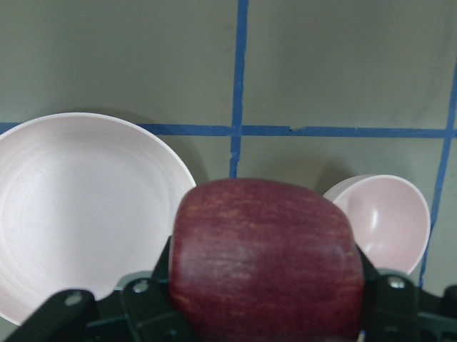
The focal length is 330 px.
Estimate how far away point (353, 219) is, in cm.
36.7
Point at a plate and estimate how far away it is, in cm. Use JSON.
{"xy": [93, 187], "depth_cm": 29.9}
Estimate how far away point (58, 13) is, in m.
0.271
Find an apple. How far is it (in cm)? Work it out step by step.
Position in the image: (265, 263)
Opposite edges: (170, 260), (360, 260)
Span in the image = 360 − 170 = 190 px
Physical span ≈ 6.6 cm
Distance = focal length × physical span / span in the image = 330 × 6.6 / 190 = 11.5 cm
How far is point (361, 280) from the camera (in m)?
0.115
